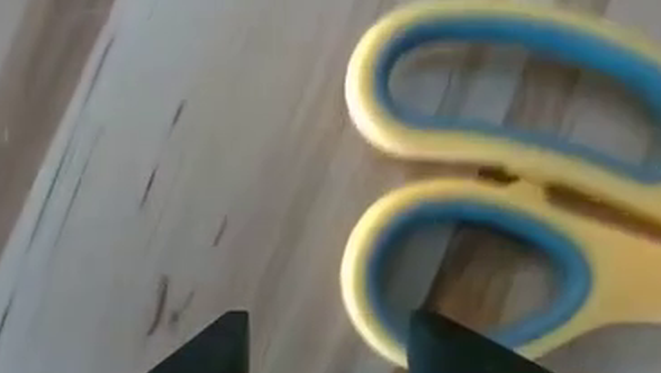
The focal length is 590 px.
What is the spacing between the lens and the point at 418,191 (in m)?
0.121

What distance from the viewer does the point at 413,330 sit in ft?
0.339

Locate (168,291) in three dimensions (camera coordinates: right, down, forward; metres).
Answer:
(-0.039, 0.025, 0.136)

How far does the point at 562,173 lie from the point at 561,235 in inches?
0.47

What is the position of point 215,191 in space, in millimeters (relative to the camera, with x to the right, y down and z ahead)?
(-28, 1, 138)

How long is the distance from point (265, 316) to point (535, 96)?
7.9 cm

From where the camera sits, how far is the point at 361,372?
5.28 inches

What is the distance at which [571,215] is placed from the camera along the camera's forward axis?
0.119 m

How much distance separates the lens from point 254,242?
0.449 feet

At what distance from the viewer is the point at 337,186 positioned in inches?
5.42

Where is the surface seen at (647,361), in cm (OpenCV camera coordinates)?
(6.6, 3.7, 12.4)

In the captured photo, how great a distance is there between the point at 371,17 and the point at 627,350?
0.092 m

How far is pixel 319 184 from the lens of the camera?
13.8cm

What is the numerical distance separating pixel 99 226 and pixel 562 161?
4.08 inches

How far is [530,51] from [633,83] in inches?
0.86

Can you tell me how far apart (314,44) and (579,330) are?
85mm

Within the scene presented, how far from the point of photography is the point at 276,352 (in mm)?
135

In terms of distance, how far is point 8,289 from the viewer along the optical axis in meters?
0.136
